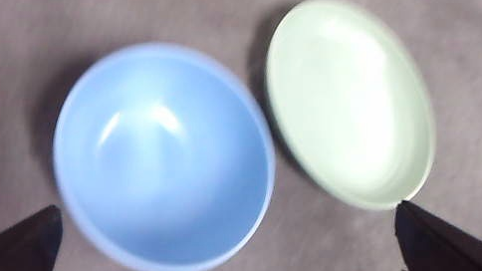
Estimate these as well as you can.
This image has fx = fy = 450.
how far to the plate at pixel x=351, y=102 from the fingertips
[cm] 32.9 cm
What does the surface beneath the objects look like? It is a greyish-brown surface with a slightly mottled look.
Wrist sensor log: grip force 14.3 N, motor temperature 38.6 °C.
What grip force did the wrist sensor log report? The reported grip force was 14.3 N.
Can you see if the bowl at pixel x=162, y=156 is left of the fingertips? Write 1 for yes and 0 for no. 1
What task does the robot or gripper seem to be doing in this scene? It seems to be handling dishes, perhaps getting ready to pick one up or stack them.
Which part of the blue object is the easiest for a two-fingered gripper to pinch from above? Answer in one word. Rim
